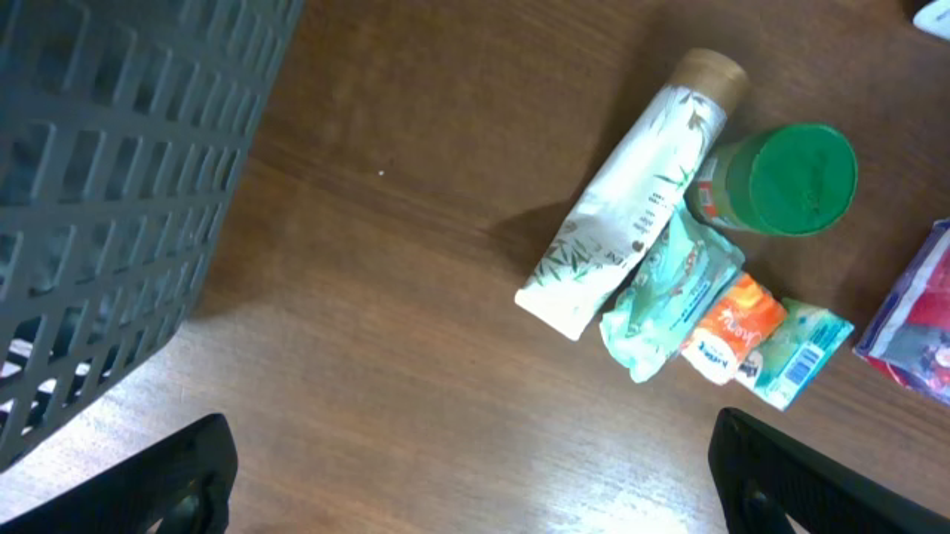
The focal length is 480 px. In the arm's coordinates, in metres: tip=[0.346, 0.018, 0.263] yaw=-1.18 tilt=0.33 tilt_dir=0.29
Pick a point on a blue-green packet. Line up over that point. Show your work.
Blue-green packet: pixel (783, 364)
Spot straight below the gripper: (462, 267)
Gap right in the image: about 0.225 m
Gap up in the image: about -0.060 m
Image right, in the arm's axes = (cos(yaw), sin(yaw)) = (cos(-1.18), sin(-1.18)) = (0.381, -0.925)
Image up, in the arm's axes = (-sin(yaw), cos(yaw)) = (0.925, 0.381)
Move = gap right * image right + gap up * image up = 0.225 * (0.381, -0.925) + (-0.060) * (0.925, 0.381) = (0.030, -0.231) m
Goal = tip + move = (0.346, 0.018) + (0.030, -0.231) = (0.376, -0.213) m
Distance to move = sqrt(0.030^2 + (-0.231)^2) = 0.233 m
Lined up before the move (within 0.02 m)? 0.233 >= 0.02, so no
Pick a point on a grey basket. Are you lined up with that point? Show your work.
Grey basket: pixel (137, 79)
Spot straight below the gripper: (462, 267)
Gap right in the image: about -0.120 m
Gap up in the image: about 0.089 m
Image right, in the arm's axes = (cos(yaw), sin(yaw)) = (cos(-1.18), sin(-1.18)) = (0.381, -0.925)
Image up, in the arm's axes = (-sin(yaw), cos(yaw)) = (0.925, 0.381)
Move = gap right * image right + gap up * image up = -0.120 * (0.381, -0.925) + 0.089 * (0.925, 0.381) = (0.037, 0.145) m
Goal = tip + move = (0.346, 0.018) + (0.037, 0.145) = (0.383, 0.163) m
Distance to move = sqrt(0.037^2 + 0.145^2) = 0.150 m
Lined up (within 0.02 m)? 0.150 >= 0.02, so no
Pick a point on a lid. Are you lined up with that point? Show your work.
Lid: pixel (803, 180)
Spot straight below the gripper: (462, 267)
Gap right in the image: about 0.199 m
Gap up in the image: about 0.064 m
Image right, in the arm's axes = (cos(yaw), sin(yaw)) = (cos(-1.18), sin(-1.18)) = (0.381, -0.925)
Image up, in the arm's axes = (-sin(yaw), cos(yaw)) = (0.925, 0.381)
Move = gap right * image right + gap up * image up = 0.199 * (0.381, -0.925) + 0.064 * (0.925, 0.381) = (0.135, -0.160) m
Goal = tip + move = (0.346, 0.018) + (0.135, -0.160) = (0.481, -0.142) m
Distance to move = sqrt(0.135^2 + (-0.160)^2) = 0.209 m
Lined up (within 0.02 m)? 0.209 >= 0.02, so no
